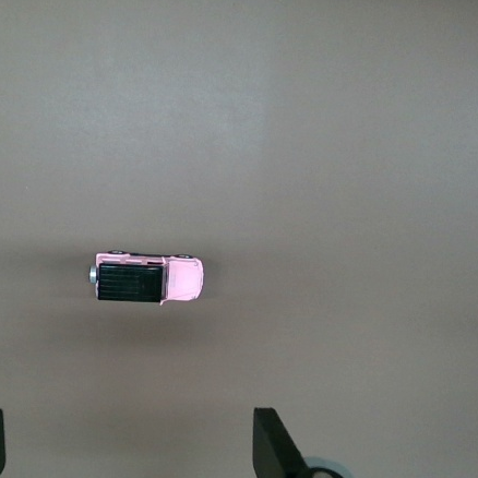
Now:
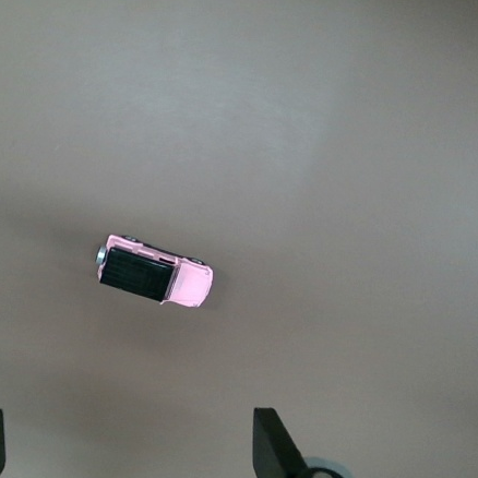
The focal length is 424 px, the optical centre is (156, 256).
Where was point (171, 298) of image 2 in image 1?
[169, 297]
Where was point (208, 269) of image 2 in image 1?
[196, 260]
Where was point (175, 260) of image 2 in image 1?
[162, 260]
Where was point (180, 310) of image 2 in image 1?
[181, 306]
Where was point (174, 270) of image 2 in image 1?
[163, 269]
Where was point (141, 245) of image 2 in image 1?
[128, 255]
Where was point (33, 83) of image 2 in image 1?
out of view
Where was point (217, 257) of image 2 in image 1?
[202, 247]
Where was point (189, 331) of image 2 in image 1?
[195, 324]
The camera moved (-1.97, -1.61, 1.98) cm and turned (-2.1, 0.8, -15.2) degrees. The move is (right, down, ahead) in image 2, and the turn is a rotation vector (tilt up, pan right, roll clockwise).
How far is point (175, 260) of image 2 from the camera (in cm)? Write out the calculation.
Same point in image 1: (162, 260)
Lens distortion: small
Corrected for the turn = (162, 260) rotated by (2.1, -0.8, 15.2) degrees = (157, 245)
Disparity in x = 157 - 175 = -18 px
Pixels from centre = 157 - 156 = 1 px
Depth = (focal length * move right - pixels from centre * move ahead) / disparity = (424 * (-1.97) - 1 * 1.98) / (-18) = (-835.28 - 1.98) / (-18) = -837.26 / (-18) = 46.5 cm
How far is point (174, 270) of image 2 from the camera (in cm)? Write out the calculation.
Same point in image 1: (163, 269)
Lens distortion: small
Corrected for the turn = (163, 269) rotated by (2.1, -0.8, 15.2) degrees = (156, 254)
Disparity in x = 156 - 174 = -18 px
Pixels from centre = 156 - 156 = 0 px
Depth = (focal length * move right - pixels from centre * move ahead) / disparity = (424 * (-1.97) - 0 * 1.98) / (-18) = (-835.28 - 0) / (-18) = -835.28 / (-18) = 46.4 cm
